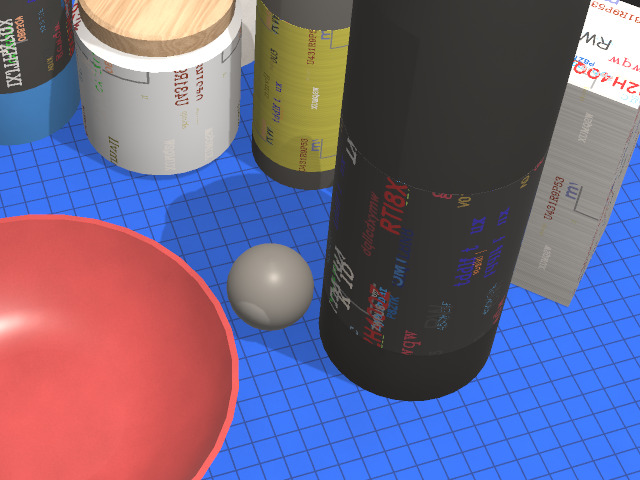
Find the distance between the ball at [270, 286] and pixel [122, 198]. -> About 4.8 inches
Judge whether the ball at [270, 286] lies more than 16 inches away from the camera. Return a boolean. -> True
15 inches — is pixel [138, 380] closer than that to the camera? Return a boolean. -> False
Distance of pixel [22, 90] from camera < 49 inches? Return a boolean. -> True
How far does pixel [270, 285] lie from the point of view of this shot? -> About 25.9 inches
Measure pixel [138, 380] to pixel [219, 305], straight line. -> About 2.2 inches
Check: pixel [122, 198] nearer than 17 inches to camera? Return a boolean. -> False
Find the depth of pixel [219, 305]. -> About 25.3 inches
